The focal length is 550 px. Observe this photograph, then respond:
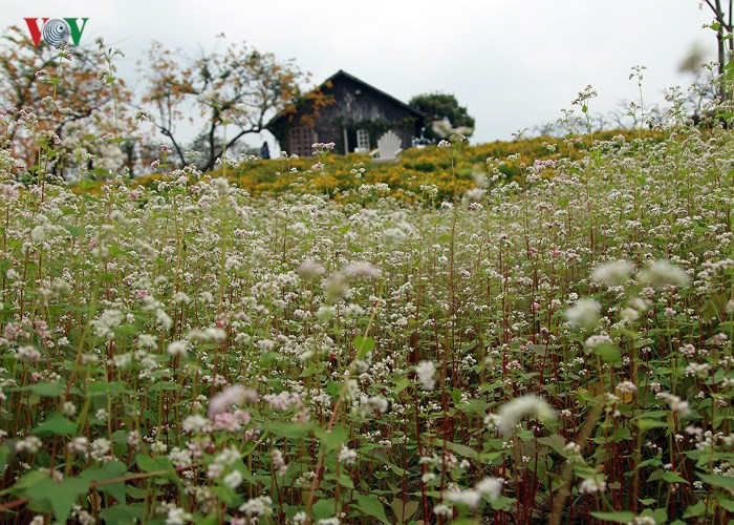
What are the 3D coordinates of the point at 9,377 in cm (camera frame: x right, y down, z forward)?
(-200, 64, 306)

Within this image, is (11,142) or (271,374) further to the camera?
(11,142)

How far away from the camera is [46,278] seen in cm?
396

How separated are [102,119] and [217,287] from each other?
1.62 meters

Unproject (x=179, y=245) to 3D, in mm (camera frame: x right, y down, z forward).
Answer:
(-1134, -105, 3316)

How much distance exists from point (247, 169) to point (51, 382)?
1916 centimetres

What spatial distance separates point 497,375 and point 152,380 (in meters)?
2.18

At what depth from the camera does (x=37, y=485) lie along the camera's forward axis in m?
1.68

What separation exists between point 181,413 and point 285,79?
33.8 m

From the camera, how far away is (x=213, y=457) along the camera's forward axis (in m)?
1.92

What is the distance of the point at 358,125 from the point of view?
129 ft

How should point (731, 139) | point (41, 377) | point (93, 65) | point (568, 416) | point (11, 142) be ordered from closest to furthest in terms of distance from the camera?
point (41, 377) < point (568, 416) < point (11, 142) < point (731, 139) < point (93, 65)

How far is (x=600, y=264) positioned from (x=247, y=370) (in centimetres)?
287

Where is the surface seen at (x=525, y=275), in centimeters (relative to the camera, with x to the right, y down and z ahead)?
(154, 13, 532)

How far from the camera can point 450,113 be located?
5656 centimetres

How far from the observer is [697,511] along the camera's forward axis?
2.29m

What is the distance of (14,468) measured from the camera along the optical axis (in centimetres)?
289

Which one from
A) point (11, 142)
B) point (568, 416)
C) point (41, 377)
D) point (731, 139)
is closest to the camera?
point (41, 377)

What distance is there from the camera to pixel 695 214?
504 centimetres

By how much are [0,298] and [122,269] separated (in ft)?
3.74

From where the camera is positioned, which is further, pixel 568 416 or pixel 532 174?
pixel 532 174

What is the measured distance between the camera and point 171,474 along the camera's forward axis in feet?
6.35
